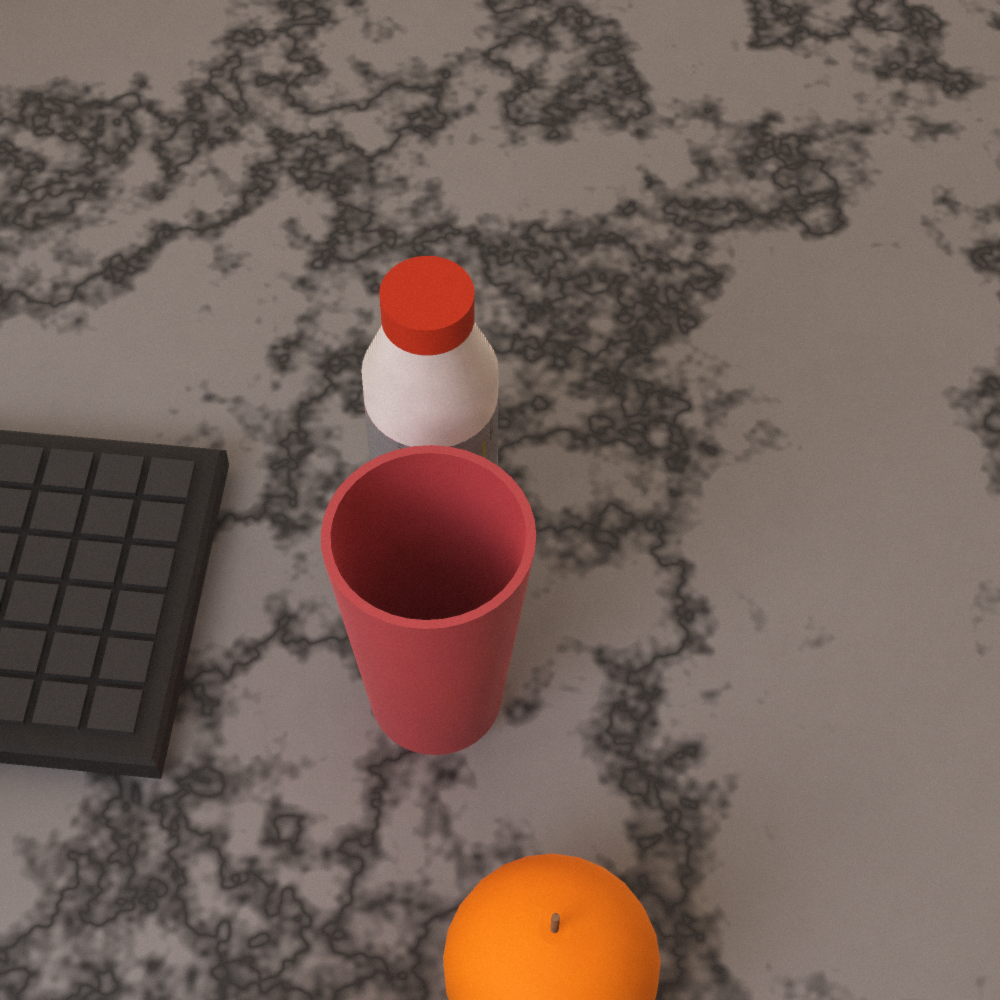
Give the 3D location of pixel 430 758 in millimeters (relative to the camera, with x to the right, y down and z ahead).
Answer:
(-24, 90, 661)

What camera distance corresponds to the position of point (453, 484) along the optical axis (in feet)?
2.001

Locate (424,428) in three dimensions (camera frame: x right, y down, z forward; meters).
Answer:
(-0.025, -0.023, 0.625)

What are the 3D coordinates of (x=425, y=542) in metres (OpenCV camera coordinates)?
(-0.025, 0.014, 0.636)

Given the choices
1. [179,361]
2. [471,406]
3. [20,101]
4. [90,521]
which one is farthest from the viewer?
[20,101]

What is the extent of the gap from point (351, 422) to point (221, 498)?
0.060m

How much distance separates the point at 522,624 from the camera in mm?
690

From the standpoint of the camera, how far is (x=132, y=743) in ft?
2.127

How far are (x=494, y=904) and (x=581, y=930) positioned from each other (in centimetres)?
2.8

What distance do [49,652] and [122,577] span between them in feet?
0.123

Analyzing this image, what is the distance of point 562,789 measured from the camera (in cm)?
65.5

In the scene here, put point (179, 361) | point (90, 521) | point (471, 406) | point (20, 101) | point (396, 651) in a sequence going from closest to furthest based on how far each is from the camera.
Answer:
point (396, 651), point (471, 406), point (90, 521), point (179, 361), point (20, 101)

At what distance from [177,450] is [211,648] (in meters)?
0.079

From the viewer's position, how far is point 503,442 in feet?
2.405

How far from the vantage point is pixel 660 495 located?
0.720m

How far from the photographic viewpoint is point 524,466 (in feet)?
2.385

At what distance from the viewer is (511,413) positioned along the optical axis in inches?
29.14

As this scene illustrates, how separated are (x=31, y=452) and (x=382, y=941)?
0.227m

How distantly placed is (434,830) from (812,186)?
0.328 metres

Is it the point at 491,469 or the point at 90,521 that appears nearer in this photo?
the point at 491,469

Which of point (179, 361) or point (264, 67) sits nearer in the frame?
point (179, 361)

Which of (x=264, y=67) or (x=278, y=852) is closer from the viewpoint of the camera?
(x=278, y=852)

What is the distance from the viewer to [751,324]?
76.5cm
